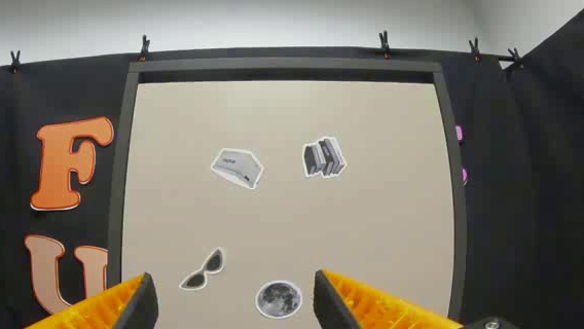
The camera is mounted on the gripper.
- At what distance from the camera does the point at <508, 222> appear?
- Along the camera's viewing axis, the point at <508, 222> is 31.9 in out.
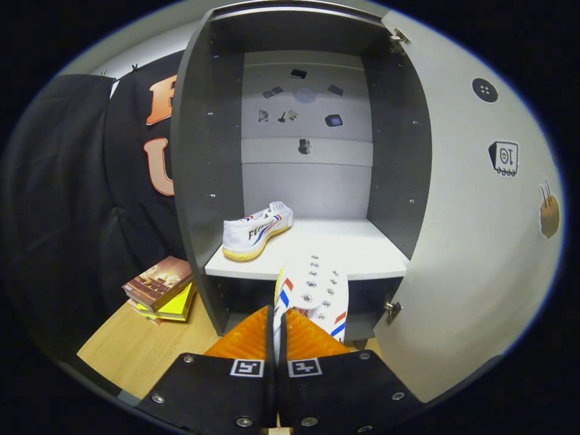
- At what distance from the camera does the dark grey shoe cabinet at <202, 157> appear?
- Along the camera's viewing axis, the dark grey shoe cabinet at <202, 157> is 10.5 in out.
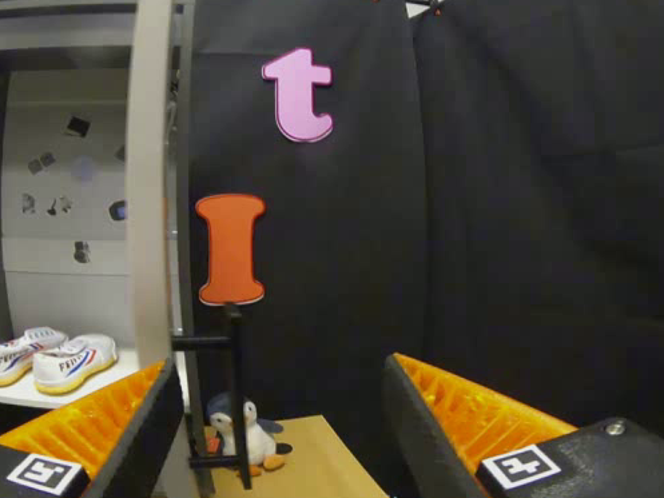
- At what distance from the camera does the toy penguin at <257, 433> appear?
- Along the camera's viewing axis, the toy penguin at <257, 433> is 28.1 in out.
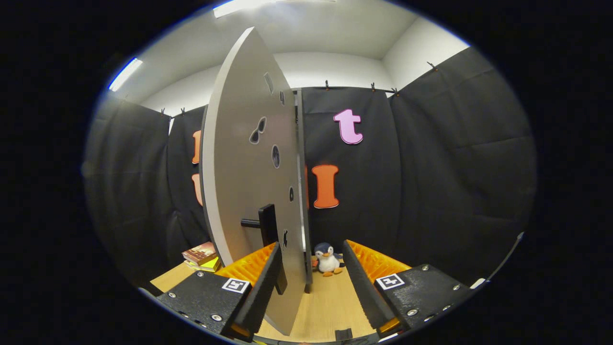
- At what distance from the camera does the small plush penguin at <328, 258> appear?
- Along the camera's viewing axis, the small plush penguin at <328, 258> is 23.8 in out.
